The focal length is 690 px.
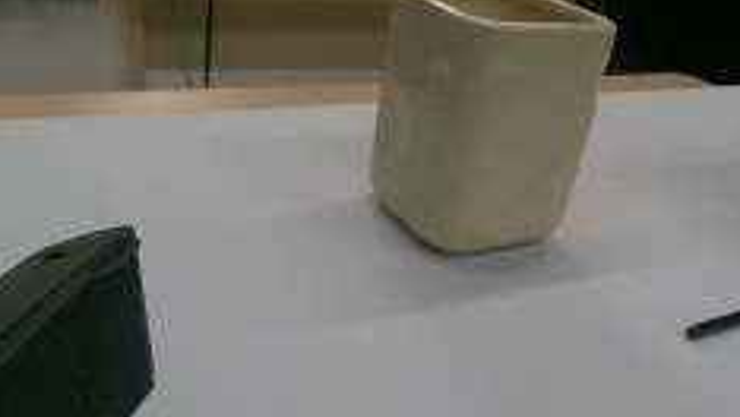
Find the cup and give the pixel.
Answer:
(485, 115)

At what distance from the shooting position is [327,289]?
287 mm

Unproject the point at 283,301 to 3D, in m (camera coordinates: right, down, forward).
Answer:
(-0.034, 0.037, 0.274)

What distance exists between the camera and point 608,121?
1.736ft

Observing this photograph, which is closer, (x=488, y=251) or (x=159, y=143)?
(x=488, y=251)

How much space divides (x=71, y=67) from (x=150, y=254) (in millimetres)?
2610

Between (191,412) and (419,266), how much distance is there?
5.01 inches

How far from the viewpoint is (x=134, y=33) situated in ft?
5.244

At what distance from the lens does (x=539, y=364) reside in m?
0.255

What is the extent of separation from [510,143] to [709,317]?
0.121 meters

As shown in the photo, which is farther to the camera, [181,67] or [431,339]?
[181,67]

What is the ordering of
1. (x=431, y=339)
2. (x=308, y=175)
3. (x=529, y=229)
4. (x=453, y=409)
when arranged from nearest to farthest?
(x=453, y=409) < (x=431, y=339) < (x=529, y=229) < (x=308, y=175)

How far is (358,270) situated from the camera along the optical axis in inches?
11.91

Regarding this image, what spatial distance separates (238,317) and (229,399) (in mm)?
45

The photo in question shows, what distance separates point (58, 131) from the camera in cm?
40.4

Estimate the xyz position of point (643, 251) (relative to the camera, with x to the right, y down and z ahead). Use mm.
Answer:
(142, 22, 346)

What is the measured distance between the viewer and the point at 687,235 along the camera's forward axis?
1.211ft

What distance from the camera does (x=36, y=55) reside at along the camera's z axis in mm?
2725
